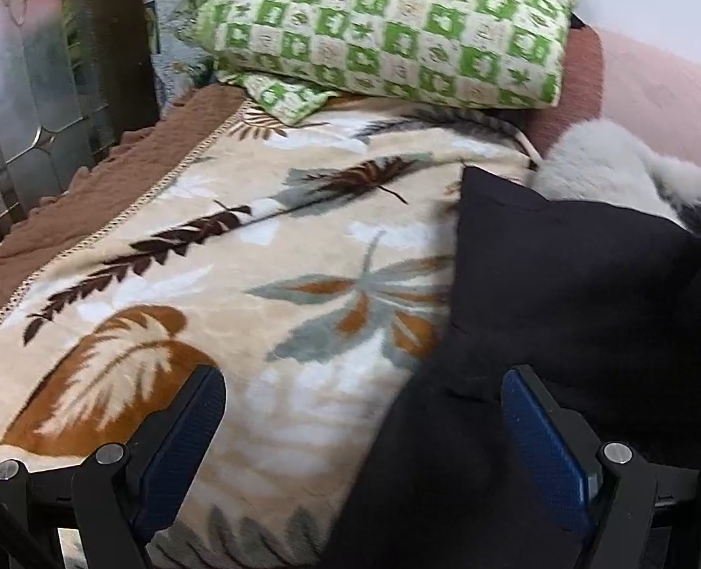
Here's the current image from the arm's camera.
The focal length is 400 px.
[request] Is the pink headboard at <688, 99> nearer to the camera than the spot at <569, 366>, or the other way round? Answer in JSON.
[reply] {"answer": "spot at <569, 366>"}
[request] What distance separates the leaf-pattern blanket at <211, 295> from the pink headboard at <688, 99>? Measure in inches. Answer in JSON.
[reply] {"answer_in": 25.4}
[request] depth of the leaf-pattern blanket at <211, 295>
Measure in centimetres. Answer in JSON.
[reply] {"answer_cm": 28.0}
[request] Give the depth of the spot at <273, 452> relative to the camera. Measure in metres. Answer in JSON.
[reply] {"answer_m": 0.201}
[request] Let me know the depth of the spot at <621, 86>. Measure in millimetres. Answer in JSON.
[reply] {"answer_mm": 410}
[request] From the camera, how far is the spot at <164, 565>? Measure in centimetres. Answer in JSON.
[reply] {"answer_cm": 14.6}
